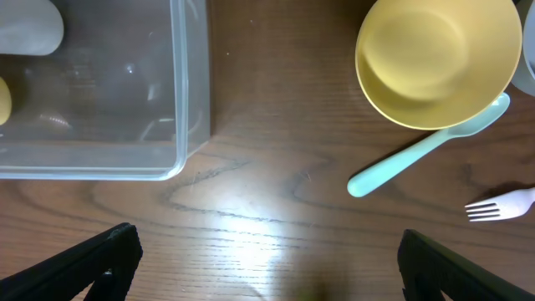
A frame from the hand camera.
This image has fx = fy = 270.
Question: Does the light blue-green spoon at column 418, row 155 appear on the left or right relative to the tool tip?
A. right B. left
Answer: A.

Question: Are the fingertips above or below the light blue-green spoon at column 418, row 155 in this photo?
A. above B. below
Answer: B.

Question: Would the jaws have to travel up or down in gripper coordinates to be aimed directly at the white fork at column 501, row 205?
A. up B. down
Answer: B.

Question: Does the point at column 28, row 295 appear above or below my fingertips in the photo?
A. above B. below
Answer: B.

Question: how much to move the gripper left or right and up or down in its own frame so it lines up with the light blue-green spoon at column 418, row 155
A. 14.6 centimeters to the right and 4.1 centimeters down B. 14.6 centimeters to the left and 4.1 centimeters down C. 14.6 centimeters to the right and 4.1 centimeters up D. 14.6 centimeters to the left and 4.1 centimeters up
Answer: A.

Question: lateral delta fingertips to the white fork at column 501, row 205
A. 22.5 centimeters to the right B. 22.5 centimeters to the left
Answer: A.

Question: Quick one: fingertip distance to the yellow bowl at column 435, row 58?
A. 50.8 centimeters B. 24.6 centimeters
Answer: B.

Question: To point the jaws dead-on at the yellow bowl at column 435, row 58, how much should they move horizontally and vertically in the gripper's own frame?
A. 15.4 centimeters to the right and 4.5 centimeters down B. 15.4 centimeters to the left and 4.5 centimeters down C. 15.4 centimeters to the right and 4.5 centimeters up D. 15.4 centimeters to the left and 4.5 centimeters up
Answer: C.

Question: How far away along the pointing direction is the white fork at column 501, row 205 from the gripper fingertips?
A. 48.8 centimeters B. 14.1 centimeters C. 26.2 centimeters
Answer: B.

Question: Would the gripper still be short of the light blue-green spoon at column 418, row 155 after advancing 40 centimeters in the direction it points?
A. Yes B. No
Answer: B.

